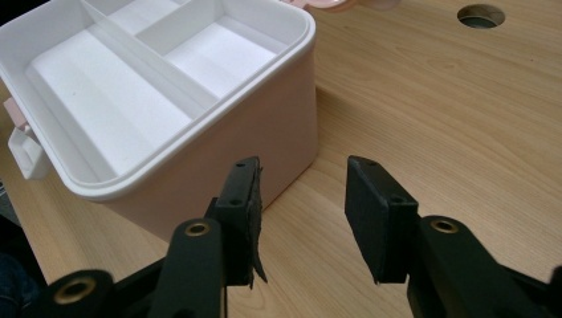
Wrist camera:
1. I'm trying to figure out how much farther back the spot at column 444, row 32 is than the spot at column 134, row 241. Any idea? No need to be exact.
about 0.08m
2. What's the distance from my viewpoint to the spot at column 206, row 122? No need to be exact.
about 0.14m
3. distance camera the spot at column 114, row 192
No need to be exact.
about 0.12m
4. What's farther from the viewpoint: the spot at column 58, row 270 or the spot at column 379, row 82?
the spot at column 379, row 82
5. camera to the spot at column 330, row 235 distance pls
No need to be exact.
about 0.23m
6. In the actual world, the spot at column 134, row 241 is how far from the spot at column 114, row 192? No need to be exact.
about 0.15m
